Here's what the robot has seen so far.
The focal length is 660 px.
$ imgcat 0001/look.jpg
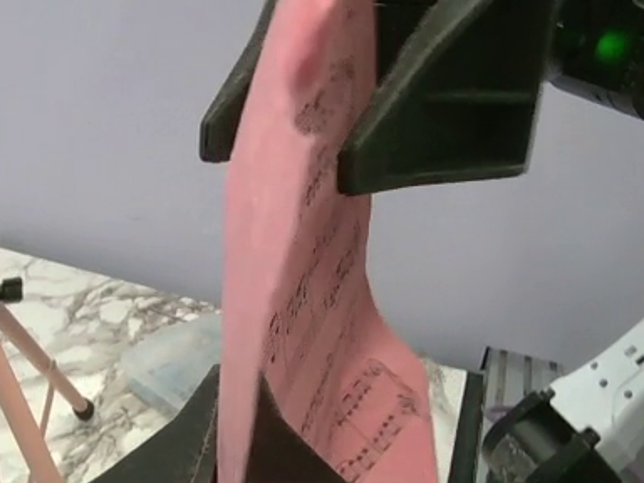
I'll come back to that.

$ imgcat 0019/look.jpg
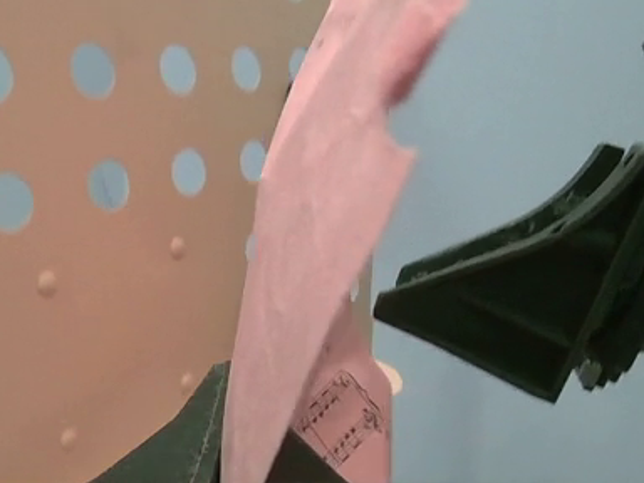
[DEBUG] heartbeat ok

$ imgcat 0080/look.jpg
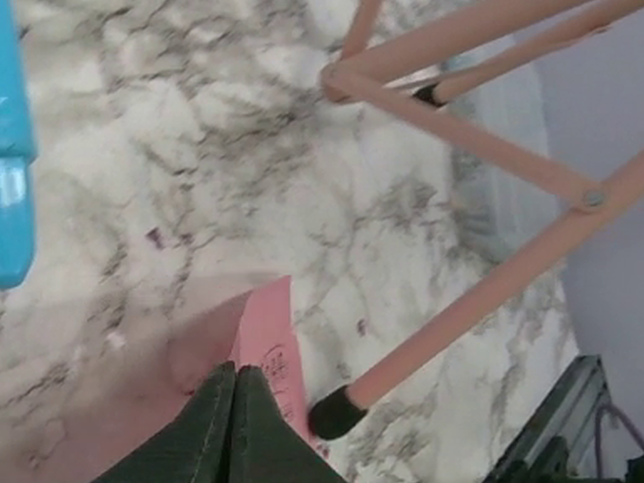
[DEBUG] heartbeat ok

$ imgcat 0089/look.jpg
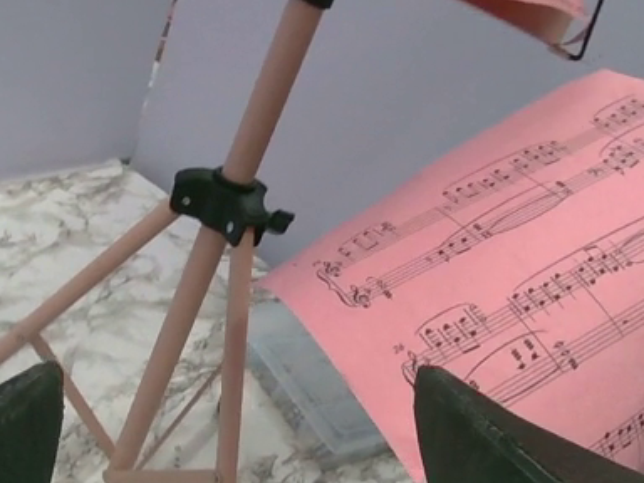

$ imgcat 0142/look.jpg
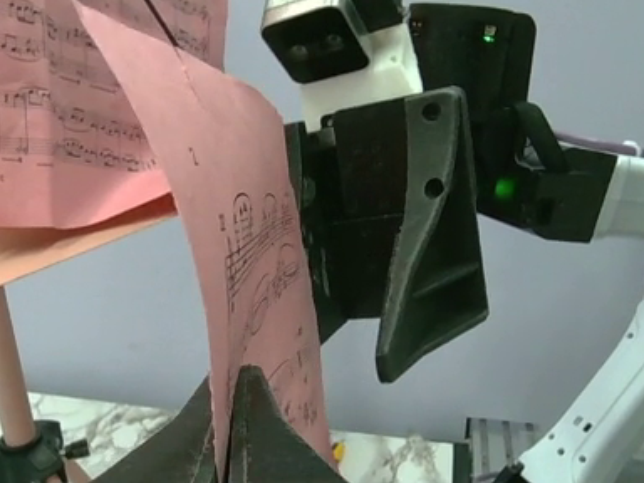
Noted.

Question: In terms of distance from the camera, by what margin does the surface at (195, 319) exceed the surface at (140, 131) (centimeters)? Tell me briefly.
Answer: Around 53 cm deeper.

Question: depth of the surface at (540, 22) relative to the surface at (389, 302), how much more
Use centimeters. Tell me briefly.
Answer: Approximately 49 cm.

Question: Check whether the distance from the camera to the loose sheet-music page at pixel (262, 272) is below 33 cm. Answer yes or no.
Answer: yes

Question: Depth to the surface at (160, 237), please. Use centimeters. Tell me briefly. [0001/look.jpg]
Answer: Close to 88 cm.

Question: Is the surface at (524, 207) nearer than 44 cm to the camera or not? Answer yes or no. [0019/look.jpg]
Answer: no

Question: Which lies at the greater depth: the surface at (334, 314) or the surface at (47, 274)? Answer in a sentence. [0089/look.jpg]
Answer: The surface at (47, 274) is farther.

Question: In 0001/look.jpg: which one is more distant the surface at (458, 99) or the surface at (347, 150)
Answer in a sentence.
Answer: That would be the surface at (458, 99).

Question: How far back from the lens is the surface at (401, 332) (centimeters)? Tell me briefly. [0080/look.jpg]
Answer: Roughly 41 cm from the viewpoint.

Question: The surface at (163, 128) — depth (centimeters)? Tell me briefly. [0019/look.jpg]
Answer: About 27 cm.

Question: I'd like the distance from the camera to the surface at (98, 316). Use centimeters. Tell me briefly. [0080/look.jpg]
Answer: About 22 cm.

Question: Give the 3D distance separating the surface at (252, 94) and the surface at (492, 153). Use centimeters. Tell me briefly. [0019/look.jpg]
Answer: Somewhere around 41 cm.

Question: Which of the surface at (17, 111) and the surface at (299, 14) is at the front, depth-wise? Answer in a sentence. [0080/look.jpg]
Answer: The surface at (17, 111) is nearer the lens.

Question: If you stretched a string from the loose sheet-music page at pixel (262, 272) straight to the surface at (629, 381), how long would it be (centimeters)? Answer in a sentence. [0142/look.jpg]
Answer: It comes to 50 cm.

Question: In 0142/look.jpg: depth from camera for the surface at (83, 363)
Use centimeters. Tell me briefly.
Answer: 97 cm.

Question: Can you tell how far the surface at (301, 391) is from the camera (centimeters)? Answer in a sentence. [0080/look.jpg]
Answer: The surface at (301, 391) sits about 31 cm away.

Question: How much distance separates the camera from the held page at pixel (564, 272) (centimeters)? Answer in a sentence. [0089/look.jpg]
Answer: It's about 24 cm away.

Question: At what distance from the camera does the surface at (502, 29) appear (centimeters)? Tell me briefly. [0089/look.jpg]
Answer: Roughly 77 cm.

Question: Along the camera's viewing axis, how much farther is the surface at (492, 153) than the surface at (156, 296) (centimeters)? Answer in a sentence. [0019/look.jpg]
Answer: My estimate is 40 cm.

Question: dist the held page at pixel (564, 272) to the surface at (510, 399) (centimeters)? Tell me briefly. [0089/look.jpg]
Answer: Straight line: 6 cm.

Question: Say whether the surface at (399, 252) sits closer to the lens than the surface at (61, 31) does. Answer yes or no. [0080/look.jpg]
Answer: no

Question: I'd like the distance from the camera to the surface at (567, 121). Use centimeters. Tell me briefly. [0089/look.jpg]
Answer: Roughly 30 cm from the viewpoint.

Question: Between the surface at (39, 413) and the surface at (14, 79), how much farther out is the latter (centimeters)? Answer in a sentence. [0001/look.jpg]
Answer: The surface at (14, 79) sits 22 cm further back.

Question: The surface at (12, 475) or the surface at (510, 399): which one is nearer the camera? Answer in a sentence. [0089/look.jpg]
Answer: The surface at (12, 475) is nearer.

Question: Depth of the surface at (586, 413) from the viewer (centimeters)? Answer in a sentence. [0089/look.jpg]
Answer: The depth is 22 cm.

